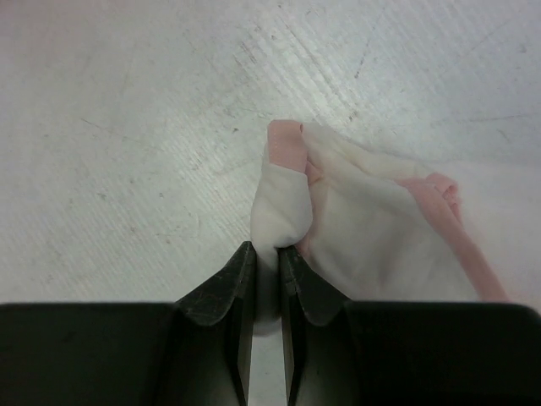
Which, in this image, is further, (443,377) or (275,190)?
(275,190)

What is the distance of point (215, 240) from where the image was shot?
16.2cm

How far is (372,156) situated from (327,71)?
0.135 feet

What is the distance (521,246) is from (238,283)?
119mm

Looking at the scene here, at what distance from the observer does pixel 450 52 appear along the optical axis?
131 mm

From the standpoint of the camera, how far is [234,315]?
0.073m

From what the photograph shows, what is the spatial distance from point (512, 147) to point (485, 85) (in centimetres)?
2.7

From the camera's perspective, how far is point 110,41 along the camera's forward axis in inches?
6.35

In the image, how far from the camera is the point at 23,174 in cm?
18.1

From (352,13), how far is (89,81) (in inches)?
5.12

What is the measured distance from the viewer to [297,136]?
141 mm

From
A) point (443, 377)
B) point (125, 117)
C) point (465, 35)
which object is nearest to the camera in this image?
point (443, 377)

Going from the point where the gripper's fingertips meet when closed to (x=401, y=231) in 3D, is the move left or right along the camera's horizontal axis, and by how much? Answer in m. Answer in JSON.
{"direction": "right", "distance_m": 0.057}

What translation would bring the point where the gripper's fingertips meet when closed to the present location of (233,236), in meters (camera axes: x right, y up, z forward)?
(-0.014, 0.002, 0.011)

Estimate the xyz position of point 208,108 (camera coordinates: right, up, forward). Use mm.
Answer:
(-28, 43, 155)

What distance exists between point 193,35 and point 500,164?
0.143 metres

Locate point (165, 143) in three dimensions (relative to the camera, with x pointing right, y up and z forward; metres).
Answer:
(-0.050, 0.028, 0.162)

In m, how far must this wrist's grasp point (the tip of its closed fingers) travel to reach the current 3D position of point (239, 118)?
0.058

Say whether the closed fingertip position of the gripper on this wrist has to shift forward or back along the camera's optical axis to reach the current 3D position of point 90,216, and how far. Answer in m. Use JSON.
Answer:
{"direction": "forward", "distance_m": 0.026}

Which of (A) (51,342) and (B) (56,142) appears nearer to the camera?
(A) (51,342)

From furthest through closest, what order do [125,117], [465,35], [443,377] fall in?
1. [125,117]
2. [465,35]
3. [443,377]

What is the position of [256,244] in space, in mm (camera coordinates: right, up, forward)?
(-5, -17, 134)

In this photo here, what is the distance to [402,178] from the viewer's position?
13.6cm

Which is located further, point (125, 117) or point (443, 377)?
point (125, 117)

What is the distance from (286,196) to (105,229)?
0.103m

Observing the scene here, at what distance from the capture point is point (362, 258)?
0.139m

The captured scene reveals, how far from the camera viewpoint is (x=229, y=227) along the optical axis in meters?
0.160
